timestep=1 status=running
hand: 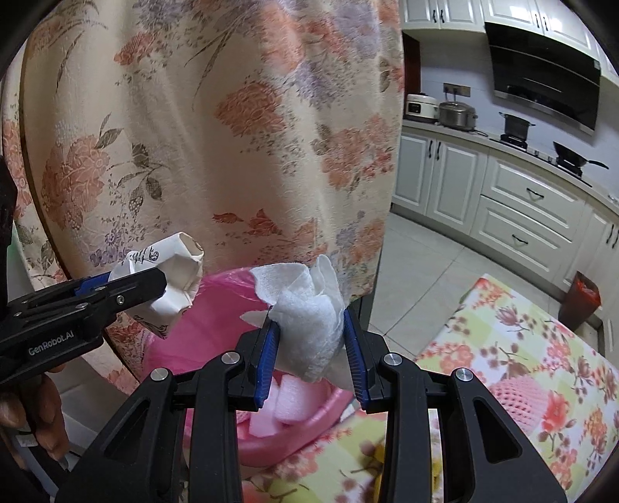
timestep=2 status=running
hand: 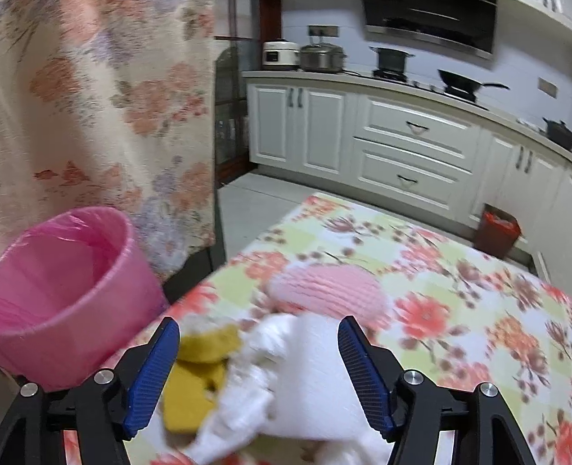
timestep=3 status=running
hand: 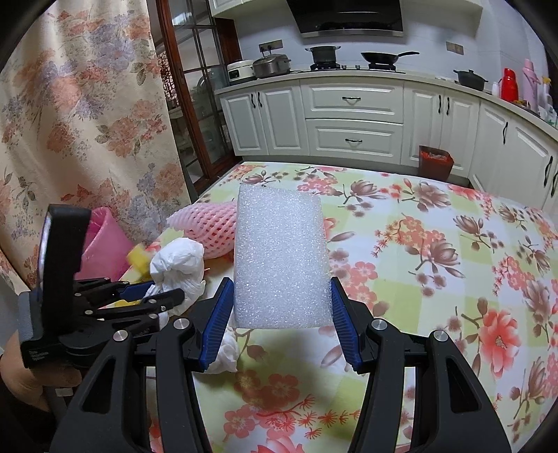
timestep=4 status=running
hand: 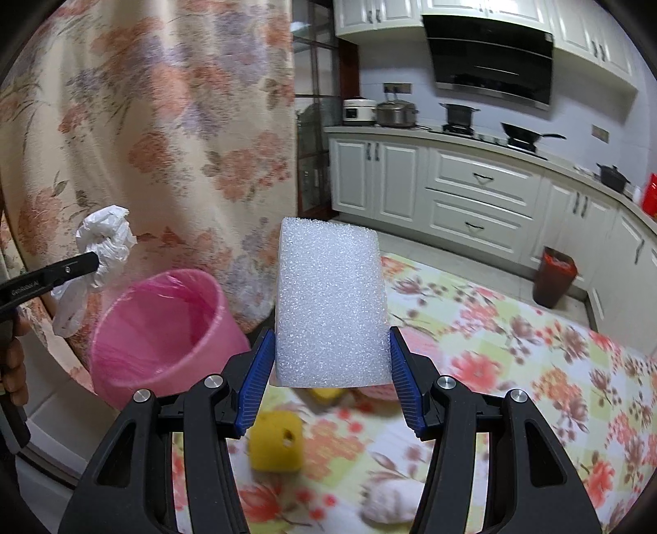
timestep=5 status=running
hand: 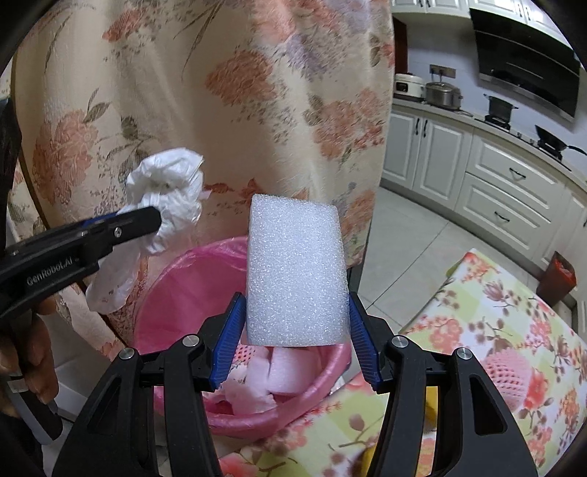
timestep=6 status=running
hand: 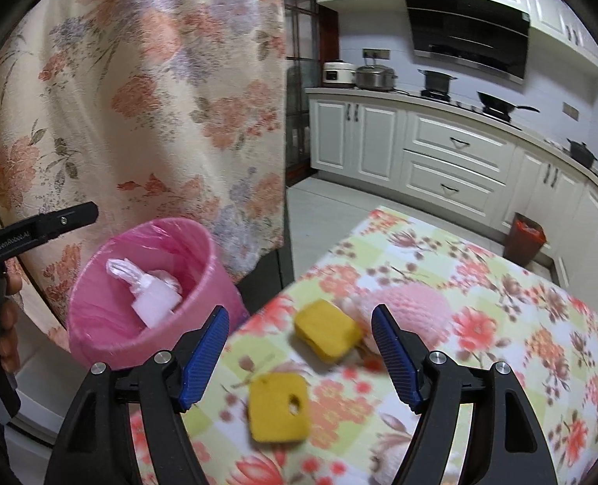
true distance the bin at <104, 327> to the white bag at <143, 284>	10.1 centimetres
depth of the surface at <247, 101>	43.6 centimetres
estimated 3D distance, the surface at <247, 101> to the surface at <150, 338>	46.2 centimetres
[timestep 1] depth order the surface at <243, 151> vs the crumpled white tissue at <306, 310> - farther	the surface at <243, 151>
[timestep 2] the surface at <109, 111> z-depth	34.8 centimetres
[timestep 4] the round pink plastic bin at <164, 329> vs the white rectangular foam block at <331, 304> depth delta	29.4 centimetres
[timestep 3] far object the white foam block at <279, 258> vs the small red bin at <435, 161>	the small red bin
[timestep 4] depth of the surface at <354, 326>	10.8 centimetres
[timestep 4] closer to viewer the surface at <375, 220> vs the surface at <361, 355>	the surface at <361, 355>
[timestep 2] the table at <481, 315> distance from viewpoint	28.1 centimetres
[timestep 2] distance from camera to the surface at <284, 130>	177.5 centimetres
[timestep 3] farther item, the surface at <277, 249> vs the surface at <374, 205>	the surface at <374, 205>
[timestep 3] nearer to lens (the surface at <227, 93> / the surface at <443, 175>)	the surface at <443, 175>
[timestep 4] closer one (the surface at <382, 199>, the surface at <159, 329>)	the surface at <159, 329>
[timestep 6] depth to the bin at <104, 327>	26.3 centimetres
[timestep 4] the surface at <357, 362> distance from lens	10.1 centimetres
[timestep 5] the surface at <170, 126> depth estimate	21.1 centimetres
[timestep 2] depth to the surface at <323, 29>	172.0 centimetres
